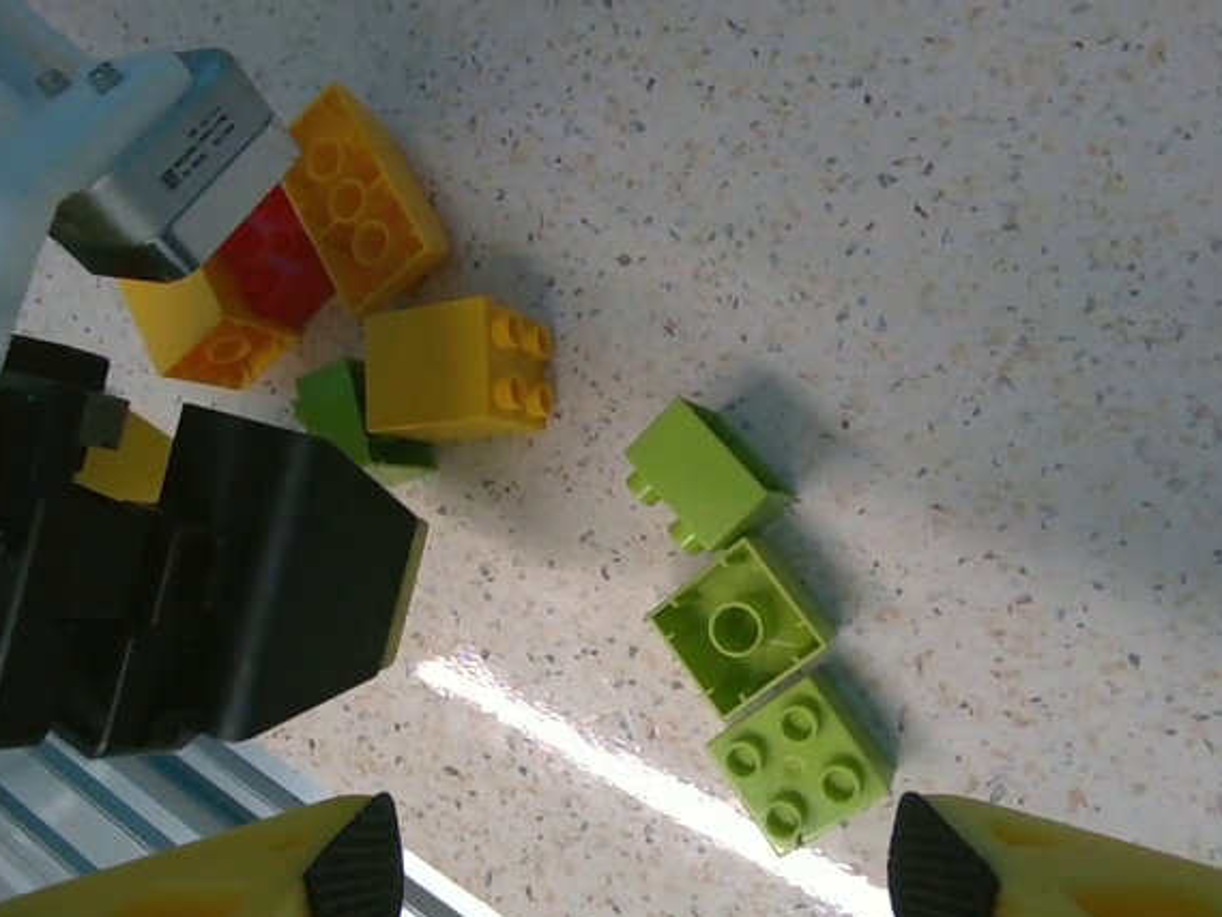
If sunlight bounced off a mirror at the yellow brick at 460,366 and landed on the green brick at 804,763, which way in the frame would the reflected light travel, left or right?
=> right
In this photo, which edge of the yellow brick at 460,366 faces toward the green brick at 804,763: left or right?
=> right
